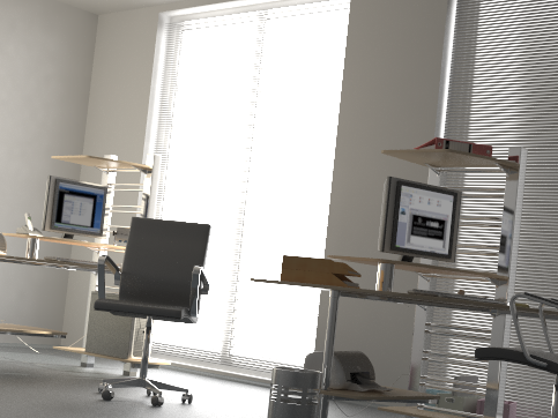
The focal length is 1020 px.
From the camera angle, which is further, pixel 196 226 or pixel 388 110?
pixel 388 110

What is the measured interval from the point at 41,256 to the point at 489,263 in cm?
406

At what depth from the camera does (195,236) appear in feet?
19.9

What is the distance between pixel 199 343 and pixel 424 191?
11.2 ft

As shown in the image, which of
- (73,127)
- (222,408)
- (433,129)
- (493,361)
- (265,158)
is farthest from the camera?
(73,127)

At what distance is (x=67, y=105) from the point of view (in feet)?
29.3

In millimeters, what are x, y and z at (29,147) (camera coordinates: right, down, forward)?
(-2115, -524, 8620)

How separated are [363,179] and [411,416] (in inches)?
86.4

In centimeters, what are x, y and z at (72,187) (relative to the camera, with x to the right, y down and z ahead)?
(-141, -15, 696)

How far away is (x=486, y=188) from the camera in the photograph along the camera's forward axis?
550cm

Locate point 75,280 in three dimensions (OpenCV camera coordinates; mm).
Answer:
(-1782, 623, 8896)

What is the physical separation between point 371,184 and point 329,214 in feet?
1.28

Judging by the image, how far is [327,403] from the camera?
14.4 ft

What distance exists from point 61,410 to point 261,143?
11.2 ft

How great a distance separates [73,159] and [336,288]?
10.9 ft

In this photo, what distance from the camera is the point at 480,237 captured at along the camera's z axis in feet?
21.4

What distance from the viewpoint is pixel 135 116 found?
8.66m

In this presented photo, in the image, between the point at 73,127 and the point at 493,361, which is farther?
the point at 73,127

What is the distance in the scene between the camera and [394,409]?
538 cm

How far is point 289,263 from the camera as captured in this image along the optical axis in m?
4.56

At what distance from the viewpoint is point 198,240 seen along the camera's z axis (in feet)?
19.8

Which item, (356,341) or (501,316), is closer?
(501,316)

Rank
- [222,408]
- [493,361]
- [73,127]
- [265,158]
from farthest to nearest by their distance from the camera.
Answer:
[73,127] → [265,158] → [222,408] → [493,361]
